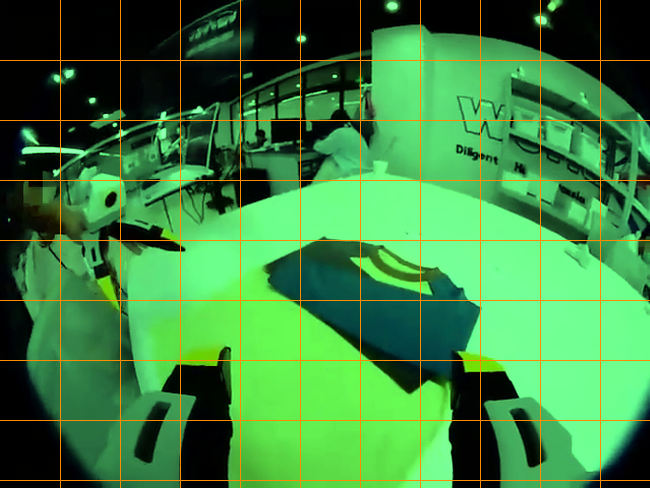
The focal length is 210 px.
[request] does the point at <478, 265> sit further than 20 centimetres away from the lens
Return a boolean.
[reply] True
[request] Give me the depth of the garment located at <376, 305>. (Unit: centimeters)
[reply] 29.3
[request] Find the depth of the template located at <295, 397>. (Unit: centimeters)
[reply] 18.4
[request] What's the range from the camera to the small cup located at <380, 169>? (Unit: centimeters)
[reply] 92.6
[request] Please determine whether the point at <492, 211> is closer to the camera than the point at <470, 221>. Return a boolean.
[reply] False
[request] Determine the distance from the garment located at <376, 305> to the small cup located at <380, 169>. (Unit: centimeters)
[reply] 79.8
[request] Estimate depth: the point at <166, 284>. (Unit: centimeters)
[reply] 32.1
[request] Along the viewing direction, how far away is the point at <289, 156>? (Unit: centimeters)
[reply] 207.3
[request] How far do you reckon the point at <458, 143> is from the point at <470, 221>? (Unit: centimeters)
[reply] 204.5
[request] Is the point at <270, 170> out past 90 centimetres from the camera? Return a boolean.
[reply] True
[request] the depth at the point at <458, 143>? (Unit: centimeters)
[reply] 194.9
